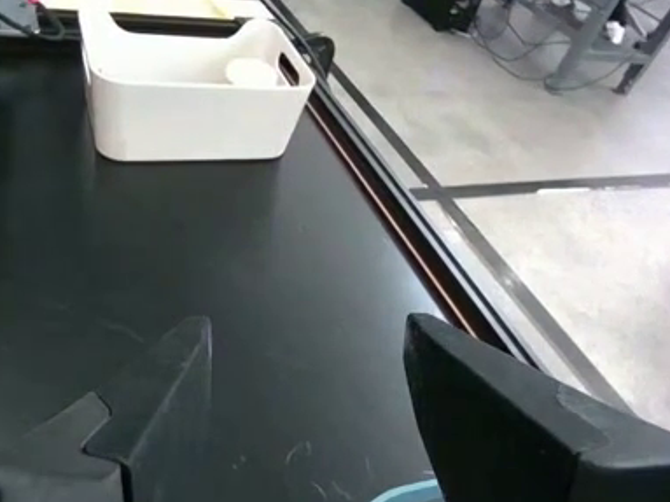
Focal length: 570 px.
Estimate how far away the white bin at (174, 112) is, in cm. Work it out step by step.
Physical span ≈ 19.9 cm
Opposite edges: (86, 76), (312, 76)
Span in pixels = 312 − 86 = 226 px
Depth = focal length × physical span ÷ span in pixels = 570 × 19.9 ÷ 226 = 50.2 cm
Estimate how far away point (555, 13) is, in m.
3.203
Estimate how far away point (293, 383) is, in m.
0.367
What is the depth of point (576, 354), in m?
1.674
